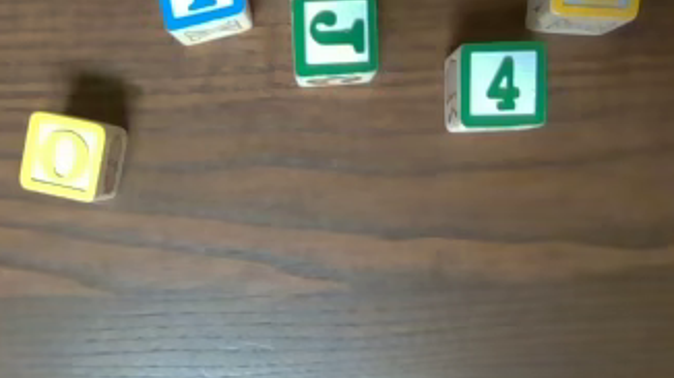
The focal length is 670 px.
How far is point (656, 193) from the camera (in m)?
0.266
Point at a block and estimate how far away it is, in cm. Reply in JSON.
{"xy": [75, 145], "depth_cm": 25.3}
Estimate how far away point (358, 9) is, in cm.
23.9
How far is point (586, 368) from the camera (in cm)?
27.5
